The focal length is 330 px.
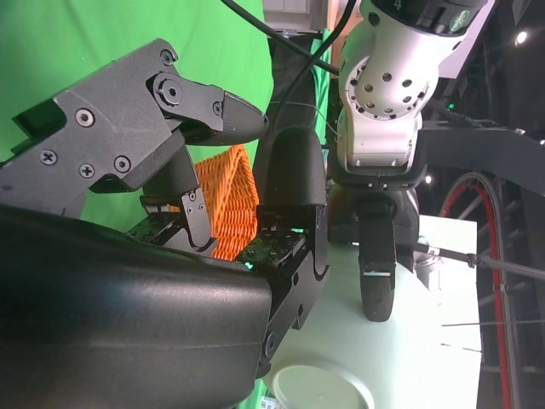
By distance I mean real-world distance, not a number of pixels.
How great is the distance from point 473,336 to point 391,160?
1906 mm

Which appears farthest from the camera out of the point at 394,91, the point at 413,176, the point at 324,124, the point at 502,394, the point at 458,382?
the point at 502,394

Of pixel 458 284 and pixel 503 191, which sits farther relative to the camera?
pixel 503 191

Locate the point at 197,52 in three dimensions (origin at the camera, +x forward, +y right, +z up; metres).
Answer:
(0.422, -0.102, 0.194)

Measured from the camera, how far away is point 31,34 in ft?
0.67

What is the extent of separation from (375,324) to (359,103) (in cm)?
15.9

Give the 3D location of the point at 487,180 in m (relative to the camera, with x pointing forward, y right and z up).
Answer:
(3.961, 2.544, 0.285)

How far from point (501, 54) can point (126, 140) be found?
496.2cm

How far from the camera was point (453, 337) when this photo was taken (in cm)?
173.9

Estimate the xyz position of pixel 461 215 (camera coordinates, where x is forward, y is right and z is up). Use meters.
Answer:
(4.505, 2.525, -0.156)

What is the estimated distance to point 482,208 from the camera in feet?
13.81

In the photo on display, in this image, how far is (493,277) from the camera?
11.175 feet

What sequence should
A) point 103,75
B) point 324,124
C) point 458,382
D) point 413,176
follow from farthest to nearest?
point 458,382 → point 324,124 → point 413,176 → point 103,75

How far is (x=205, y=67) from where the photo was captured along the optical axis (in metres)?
0.45

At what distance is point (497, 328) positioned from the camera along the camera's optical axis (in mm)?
3256

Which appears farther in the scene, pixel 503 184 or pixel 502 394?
pixel 503 184

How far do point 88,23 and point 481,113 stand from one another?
5.00 m

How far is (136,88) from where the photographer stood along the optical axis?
94mm

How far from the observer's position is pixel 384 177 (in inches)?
10.13

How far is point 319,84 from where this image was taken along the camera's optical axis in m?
1.18

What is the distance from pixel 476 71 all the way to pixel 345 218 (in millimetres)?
5202

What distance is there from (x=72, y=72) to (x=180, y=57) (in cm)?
16.9

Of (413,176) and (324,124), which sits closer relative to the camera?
(413,176)
